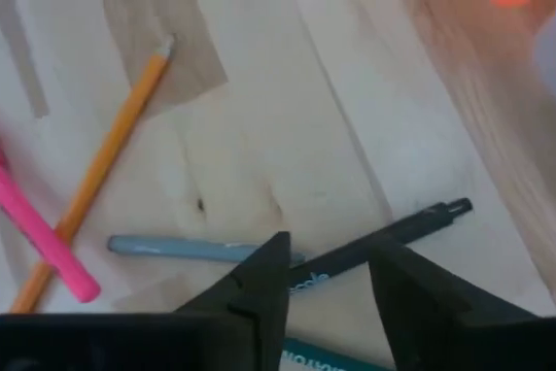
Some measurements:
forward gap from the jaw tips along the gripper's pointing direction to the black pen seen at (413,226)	0.026m.
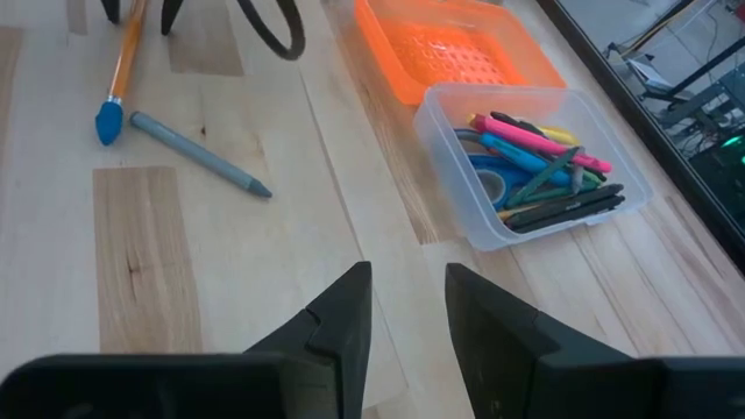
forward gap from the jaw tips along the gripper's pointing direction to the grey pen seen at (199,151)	0.119m.
